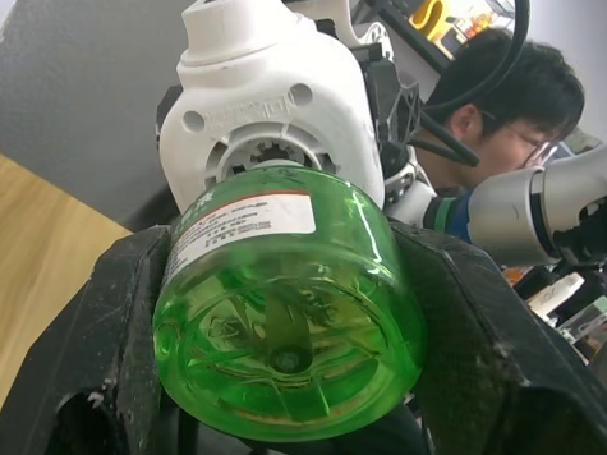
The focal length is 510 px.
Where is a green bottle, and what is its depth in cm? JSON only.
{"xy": [289, 323], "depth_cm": 7.6}
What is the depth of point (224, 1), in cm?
10.9
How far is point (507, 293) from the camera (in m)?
0.07
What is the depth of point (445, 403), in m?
0.07
